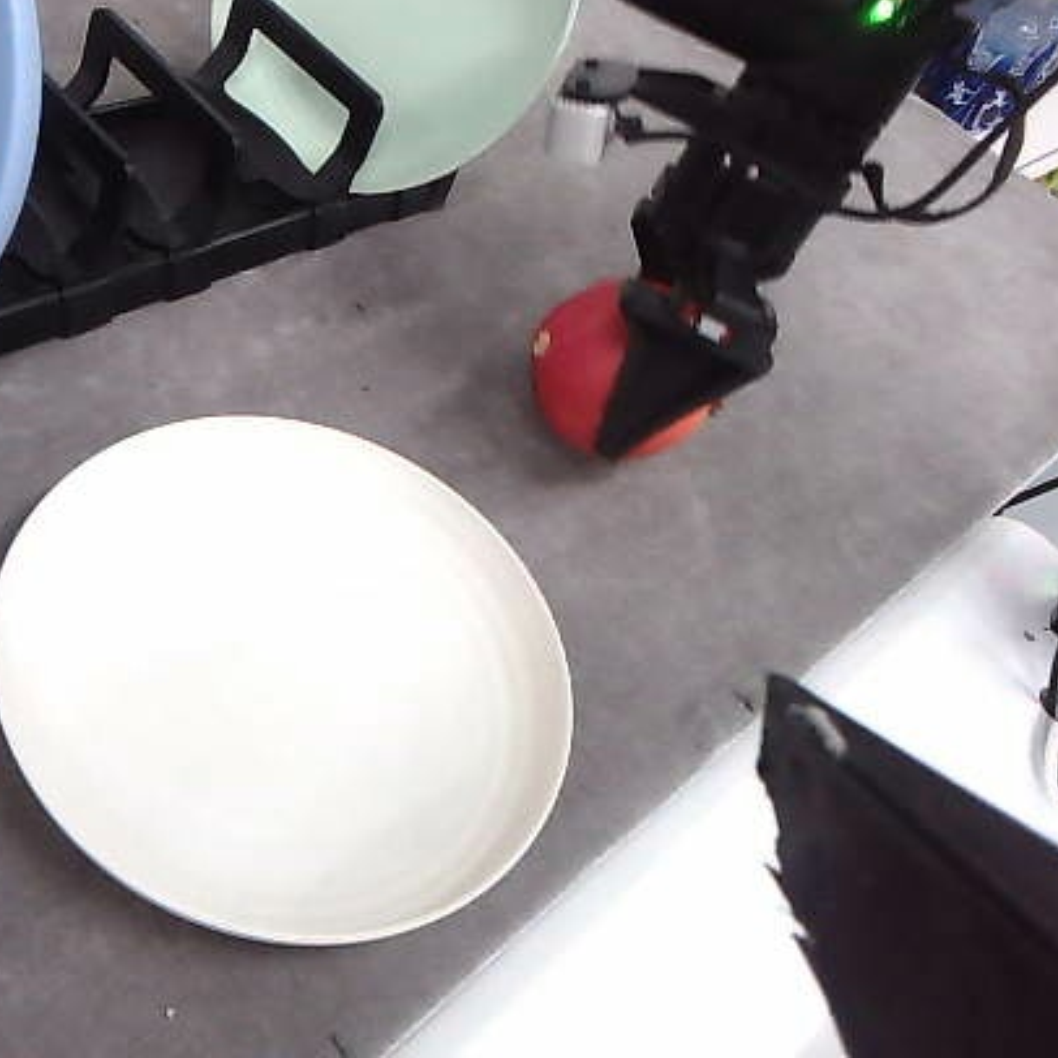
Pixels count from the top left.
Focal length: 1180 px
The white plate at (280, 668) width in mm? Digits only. 199
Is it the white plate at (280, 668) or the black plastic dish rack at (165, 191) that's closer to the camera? white plate
